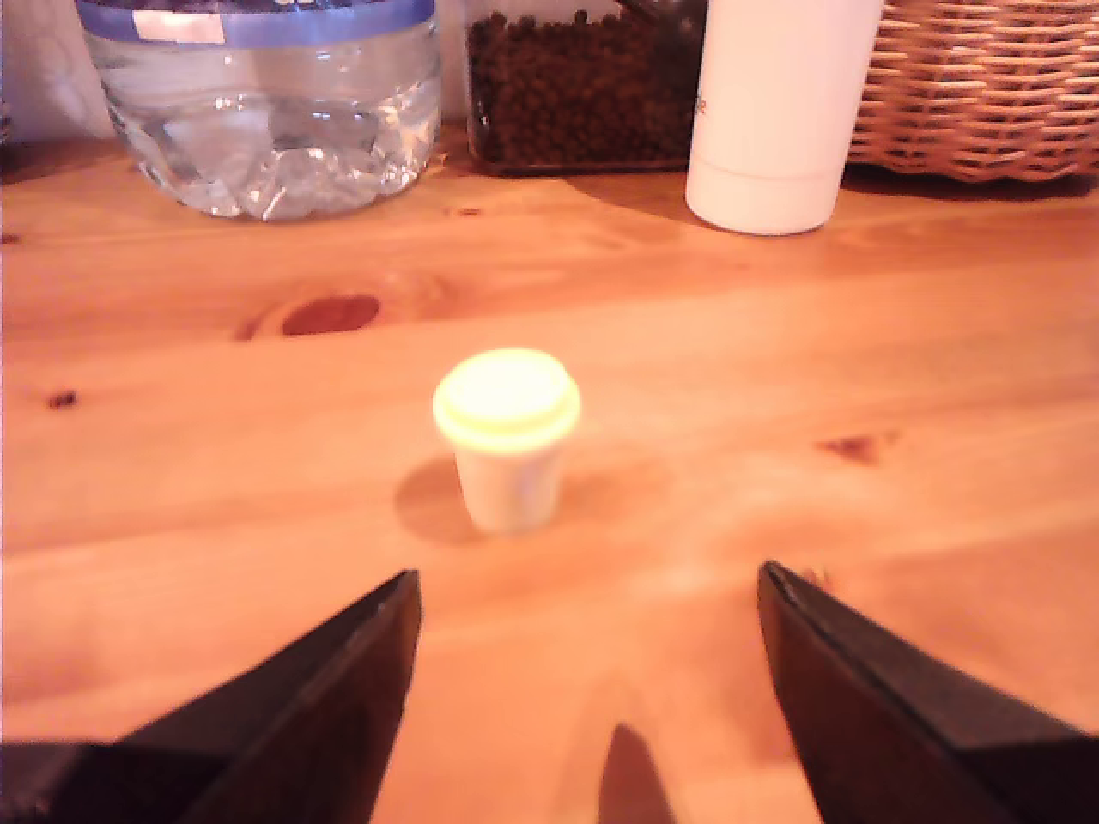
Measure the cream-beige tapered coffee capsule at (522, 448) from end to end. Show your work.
Physical size ≈ 4.8 cm
Endpoints: (488, 353), (548, 519)
Size in pixels = √((548 - 488)² + (519 - 353)²) = 177 px
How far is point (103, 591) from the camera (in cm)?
19.3
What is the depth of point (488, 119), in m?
0.384
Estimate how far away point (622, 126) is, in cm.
39.2
